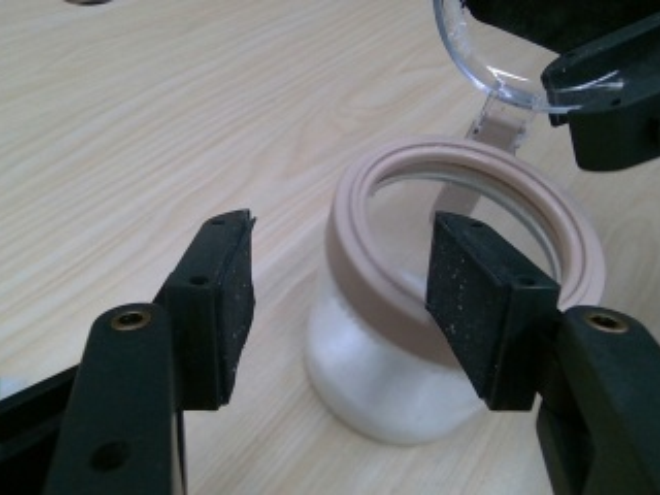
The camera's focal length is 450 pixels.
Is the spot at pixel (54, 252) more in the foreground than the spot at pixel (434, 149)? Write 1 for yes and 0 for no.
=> 0
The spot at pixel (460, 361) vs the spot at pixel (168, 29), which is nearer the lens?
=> the spot at pixel (460, 361)
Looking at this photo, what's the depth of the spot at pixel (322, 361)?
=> 6.8 inches
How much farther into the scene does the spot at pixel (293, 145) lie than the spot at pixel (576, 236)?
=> 5.9 inches
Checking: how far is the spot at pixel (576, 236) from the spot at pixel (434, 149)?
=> 2.0 inches
